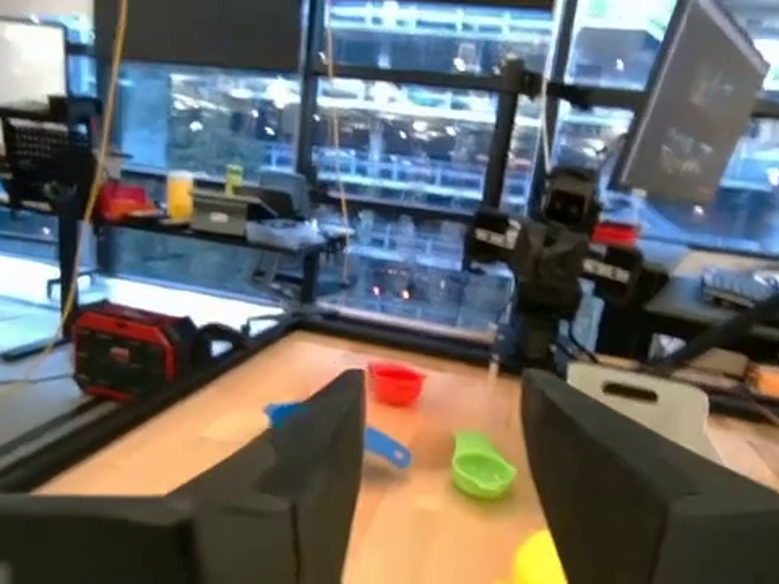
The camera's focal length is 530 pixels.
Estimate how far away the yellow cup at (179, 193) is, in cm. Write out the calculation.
True size ≈ 21.1 cm
Opposite edges: (179, 171), (179, 219)
Apparent size = 219 − 171 = 48 px
Depth = focal length × true size / apparent size = 530 × 21.1 / 48 = 233.0 cm
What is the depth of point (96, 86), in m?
3.431
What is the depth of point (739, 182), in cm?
317.9
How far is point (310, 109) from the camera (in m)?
3.421
